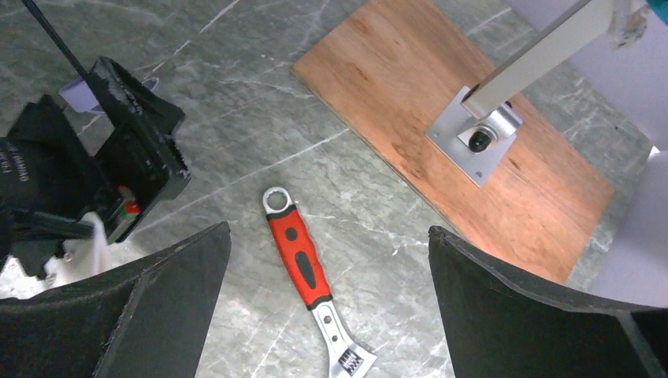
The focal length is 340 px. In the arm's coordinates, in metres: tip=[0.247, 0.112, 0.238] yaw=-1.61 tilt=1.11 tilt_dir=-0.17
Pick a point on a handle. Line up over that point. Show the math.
Handle: pixel (293, 240)
Going straight down, the gripper lands at: (284, 249)
Gap right in the picture ≈ 0.010 m
Gap up in the picture ≈ 0.009 m
Picture right, in the arm's axes = (cos(yaw), sin(yaw)) = (cos(-1.61), sin(-1.61)) = (-0.039, -0.999)
Picture up, in the arm's axes = (-sin(yaw), cos(yaw)) = (0.999, -0.039)
Move = gap right · picture right + gap up · picture up = 0.010 · (-0.039, -0.999) + 0.009 · (0.999, -0.039) = (0.009, -0.010) m
Target = tip + move = (0.247, 0.112) + (0.009, -0.010) = (0.256, 0.102) m
Distance to move = √(0.009² + (-0.010)²) = 0.013 m
Lined up already (within 0.02 m)? 0.013 < 0.02, so yes
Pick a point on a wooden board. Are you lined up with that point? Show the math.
Wooden board: pixel (391, 66)
Going straight down, the gripper lands at: (284, 249)
Gap right in the picture ≈ 0.127 m
Gap up in the picture ≈ 0.232 m
Picture right, in the arm's axes = (cos(yaw), sin(yaw)) = (cos(-1.61), sin(-1.61)) = (-0.039, -0.999)
Picture up, in the arm's axes = (-sin(yaw), cos(yaw)) = (0.999, -0.039)
Move = gap right · picture right + gap up · picture up = 0.127 · (-0.039, -0.999) + 0.232 · (0.999, -0.039) = (0.227, -0.136) m
Target = tip + move = (0.247, 0.112) + (0.227, -0.136) = (0.474, -0.024) m
Distance to move = √(0.227² + (-0.136)²) = 0.265 m
Lined up (within 0.02 m)? 0.265 ≥ 0.02, so no
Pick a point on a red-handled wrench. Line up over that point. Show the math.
Red-handled wrench: pixel (351, 360)
Going straight down, the gripper lands at: (284, 249)
Gap right in the picture ≈ 0.074 m
Gap up in the picture ≈ -0.113 m
Picture right, in the arm's axes = (cos(yaw), sin(yaw)) = (cos(-1.61), sin(-1.61)) = (-0.039, -0.999)
Picture up, in the arm's axes = (-sin(yaw), cos(yaw)) = (0.999, -0.039)
Move = gap right · picture right + gap up · picture up = 0.074 · (-0.039, -0.999) + (-0.113) · (0.999, -0.039) = (-0.116, -0.070) m
Target = tip + move = (0.247, 0.112) + (-0.116, -0.070) = (0.131, 0.042) m
Distance to move = √((-0.116)² + (-0.070)²) = 0.135 m
Lined up already (within 0.02 m)? 0.135 ≥ 0.02, so no
